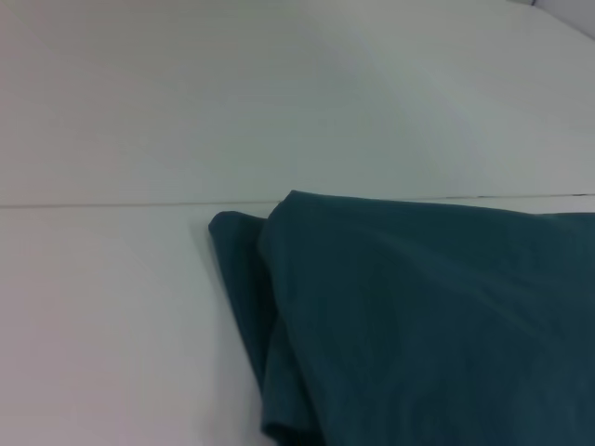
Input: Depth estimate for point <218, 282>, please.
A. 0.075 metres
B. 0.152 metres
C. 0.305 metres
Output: C
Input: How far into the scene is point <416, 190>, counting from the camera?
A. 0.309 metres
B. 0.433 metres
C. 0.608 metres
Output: B
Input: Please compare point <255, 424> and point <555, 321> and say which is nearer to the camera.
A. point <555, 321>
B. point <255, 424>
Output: B
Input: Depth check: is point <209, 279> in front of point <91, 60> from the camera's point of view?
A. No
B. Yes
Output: B
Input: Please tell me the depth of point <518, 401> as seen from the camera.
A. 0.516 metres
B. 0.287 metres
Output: B
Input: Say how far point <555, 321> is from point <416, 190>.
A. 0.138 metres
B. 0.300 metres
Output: A
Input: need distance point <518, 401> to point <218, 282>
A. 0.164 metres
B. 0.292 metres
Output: A
